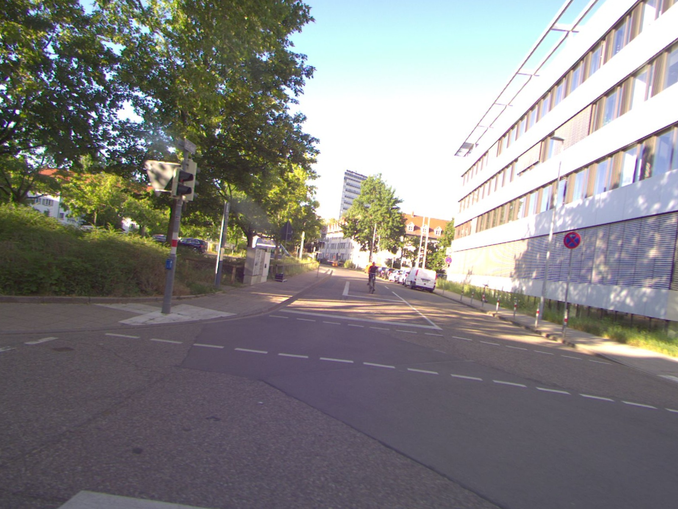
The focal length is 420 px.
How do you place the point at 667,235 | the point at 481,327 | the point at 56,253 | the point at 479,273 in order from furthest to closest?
the point at 479,273 → the point at 667,235 → the point at 481,327 → the point at 56,253

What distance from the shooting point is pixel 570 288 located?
2469cm

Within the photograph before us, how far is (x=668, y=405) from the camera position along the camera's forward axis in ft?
21.9

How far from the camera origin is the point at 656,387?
26.6ft

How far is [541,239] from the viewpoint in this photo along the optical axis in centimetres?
3020

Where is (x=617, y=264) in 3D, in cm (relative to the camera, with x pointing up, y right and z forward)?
(-50, 1374, 2041)

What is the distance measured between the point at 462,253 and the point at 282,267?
35.1 metres

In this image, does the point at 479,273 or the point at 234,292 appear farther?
the point at 479,273

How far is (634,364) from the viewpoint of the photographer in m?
10.7

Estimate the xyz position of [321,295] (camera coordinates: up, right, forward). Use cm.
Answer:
(-176, -77, 1832)

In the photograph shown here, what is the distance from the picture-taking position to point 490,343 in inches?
413

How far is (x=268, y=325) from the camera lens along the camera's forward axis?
906 cm

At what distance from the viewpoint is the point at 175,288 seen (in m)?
10.5

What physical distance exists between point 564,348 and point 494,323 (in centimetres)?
426

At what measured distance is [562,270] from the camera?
2621 cm

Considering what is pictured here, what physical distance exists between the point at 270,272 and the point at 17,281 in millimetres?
15440

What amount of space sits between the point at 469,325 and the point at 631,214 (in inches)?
466

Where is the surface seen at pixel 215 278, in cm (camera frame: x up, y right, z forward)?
(-75, -398, 1358)

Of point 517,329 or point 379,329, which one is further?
point 517,329

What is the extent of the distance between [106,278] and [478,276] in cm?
4212

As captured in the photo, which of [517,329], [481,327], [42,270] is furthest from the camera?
[517,329]

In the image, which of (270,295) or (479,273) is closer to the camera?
(270,295)

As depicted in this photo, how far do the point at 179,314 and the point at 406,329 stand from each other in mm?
5567
